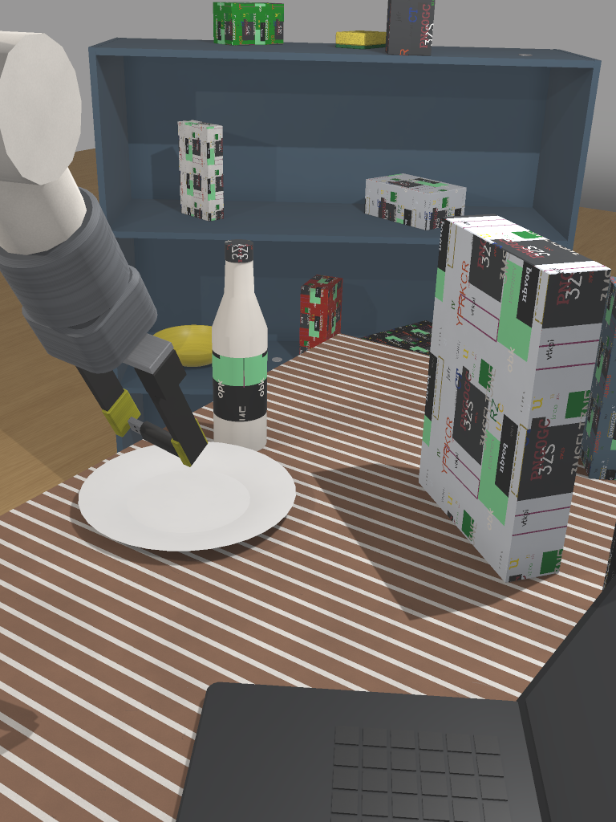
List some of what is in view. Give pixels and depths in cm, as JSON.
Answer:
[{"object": "bottle", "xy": [240, 355], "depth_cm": 96.7}, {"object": "plug", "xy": [153, 434], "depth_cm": 62.2}]

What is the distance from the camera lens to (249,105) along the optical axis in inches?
74.21

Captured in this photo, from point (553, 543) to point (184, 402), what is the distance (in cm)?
39.3

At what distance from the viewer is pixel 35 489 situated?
212.5cm

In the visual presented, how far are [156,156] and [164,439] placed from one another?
1437 millimetres

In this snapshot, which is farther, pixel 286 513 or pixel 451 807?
pixel 286 513

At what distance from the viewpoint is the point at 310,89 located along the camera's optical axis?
6.146 ft

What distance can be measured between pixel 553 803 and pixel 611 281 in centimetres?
55.6

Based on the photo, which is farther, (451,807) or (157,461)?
(157,461)

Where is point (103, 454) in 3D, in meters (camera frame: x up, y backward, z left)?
(-0.109, -2.285, 0.510)

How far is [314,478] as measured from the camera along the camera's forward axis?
97.2 cm

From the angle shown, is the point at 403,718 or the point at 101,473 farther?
the point at 101,473

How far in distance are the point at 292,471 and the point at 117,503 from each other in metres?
0.192

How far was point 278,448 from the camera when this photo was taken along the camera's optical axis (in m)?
1.032

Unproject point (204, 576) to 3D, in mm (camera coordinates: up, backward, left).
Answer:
(-146, -808, 91)

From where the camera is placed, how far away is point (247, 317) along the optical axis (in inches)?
37.74

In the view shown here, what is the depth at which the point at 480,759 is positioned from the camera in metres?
0.609

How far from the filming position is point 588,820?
0.523m
